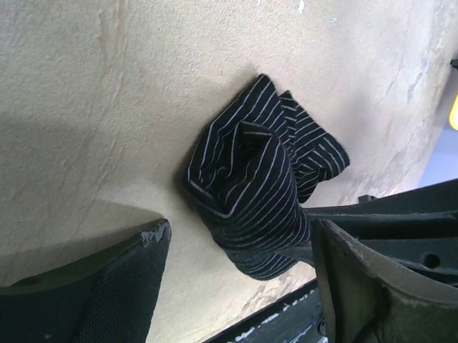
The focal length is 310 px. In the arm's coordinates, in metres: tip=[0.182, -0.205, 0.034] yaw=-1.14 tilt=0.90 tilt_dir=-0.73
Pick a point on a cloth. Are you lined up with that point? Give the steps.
Cloth: pixel (265, 155)
Spot straight below the gripper: (246, 226)
Gap right in the picture ≈ 0.013 m
Gap up in the picture ≈ 0.033 m
Picture right, in the arm's axes = (cos(yaw), sin(yaw)) = (cos(-1.14), sin(-1.14)) = (0.418, -0.909)
Picture up, in the arm's axes = (-sin(yaw), cos(yaw)) = (0.909, 0.418)
Move = gap right * picture right + gap up * picture up = 0.013 * (0.418, -0.909) + 0.033 * (0.909, 0.418) = (0.035, 0.002) m
New position = tip + move = (0.182, -0.205) + (0.035, 0.002) = (0.217, -0.203) m
Length of the move = sqrt(0.035^2 + 0.002^2) = 0.035 m
Lined up (within 0.02 m)? 0.035 >= 0.02, so no
